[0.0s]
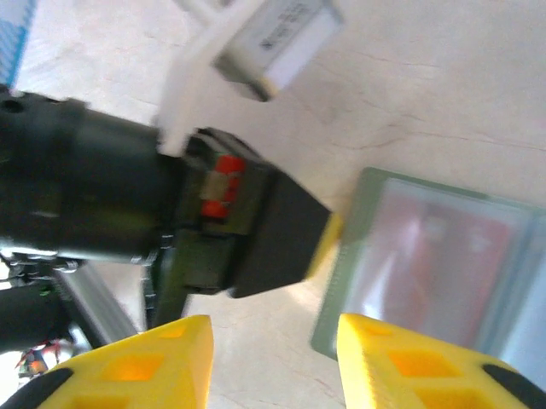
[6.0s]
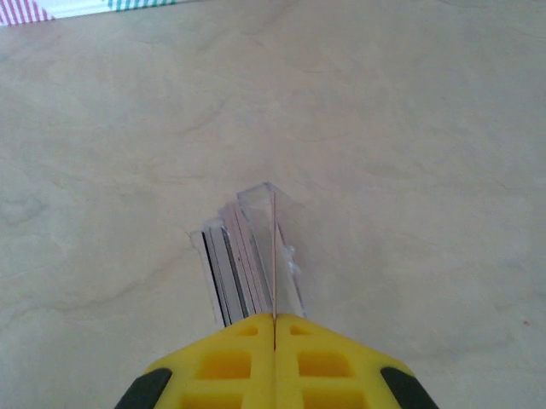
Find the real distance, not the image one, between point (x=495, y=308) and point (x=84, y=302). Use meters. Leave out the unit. 0.385
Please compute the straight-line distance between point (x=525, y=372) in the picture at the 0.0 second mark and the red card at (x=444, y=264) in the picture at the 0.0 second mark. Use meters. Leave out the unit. 0.051
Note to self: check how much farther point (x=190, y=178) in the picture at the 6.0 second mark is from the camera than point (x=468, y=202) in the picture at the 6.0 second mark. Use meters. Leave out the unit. 0.074
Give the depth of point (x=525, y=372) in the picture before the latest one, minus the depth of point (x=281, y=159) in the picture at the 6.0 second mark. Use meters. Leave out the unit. -0.179
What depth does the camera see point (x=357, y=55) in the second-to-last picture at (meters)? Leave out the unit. 0.186
